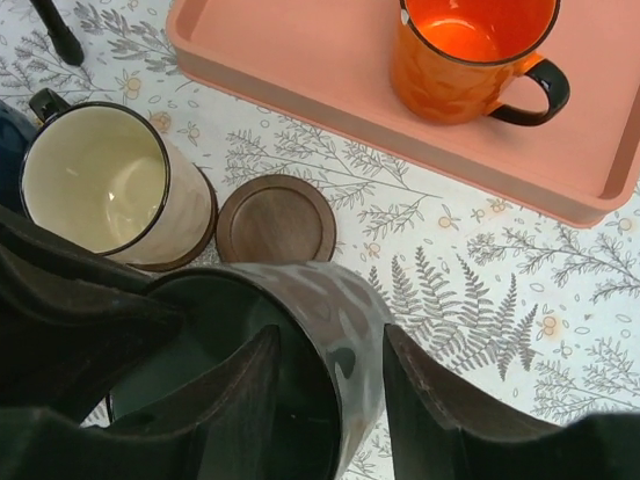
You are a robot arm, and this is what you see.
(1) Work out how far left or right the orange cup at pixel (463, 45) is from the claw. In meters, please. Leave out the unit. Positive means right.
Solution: 0.09
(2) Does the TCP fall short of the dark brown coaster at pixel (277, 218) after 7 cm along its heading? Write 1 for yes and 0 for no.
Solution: 1
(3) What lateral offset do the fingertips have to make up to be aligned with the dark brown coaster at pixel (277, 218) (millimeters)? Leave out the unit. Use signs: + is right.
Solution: -42
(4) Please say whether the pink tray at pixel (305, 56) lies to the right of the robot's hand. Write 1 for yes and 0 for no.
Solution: 0
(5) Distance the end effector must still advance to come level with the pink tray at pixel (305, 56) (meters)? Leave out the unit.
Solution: 0.26
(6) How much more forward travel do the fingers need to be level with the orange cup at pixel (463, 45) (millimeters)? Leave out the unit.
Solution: 253
